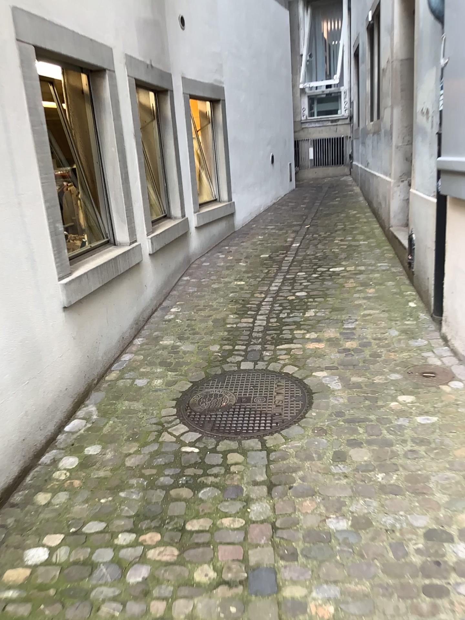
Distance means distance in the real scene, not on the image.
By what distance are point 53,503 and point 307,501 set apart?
108cm

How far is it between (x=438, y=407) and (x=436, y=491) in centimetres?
63

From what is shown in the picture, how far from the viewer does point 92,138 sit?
3.56m

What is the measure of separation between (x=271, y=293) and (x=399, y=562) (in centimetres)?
285

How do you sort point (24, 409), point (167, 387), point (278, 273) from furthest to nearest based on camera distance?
point (278, 273) > point (167, 387) > point (24, 409)

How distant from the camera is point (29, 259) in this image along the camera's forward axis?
8.00 feet

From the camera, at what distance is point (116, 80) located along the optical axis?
3615mm

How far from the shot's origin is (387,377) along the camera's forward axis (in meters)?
2.92

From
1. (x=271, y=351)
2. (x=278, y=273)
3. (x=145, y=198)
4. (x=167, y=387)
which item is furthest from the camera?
(x=278, y=273)

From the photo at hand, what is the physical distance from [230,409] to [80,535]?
1.02 meters

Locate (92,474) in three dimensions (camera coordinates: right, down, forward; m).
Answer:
(-0.64, 0.78, 2.35)

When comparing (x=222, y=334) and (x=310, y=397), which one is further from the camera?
(x=222, y=334)

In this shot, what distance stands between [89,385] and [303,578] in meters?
1.81

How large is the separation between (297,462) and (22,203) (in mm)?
1731

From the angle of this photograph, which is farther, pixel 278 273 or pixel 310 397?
pixel 278 273

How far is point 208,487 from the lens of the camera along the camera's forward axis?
220 cm

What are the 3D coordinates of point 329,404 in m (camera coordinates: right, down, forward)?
(0.52, 0.54, 2.73)

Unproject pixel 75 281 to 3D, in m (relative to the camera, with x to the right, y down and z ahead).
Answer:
(-0.89, -0.13, 2.93)

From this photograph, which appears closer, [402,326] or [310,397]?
[310,397]

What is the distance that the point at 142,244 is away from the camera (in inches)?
154

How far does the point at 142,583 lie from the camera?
178 centimetres

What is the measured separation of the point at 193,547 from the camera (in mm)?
1902

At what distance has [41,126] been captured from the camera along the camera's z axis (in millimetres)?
2568
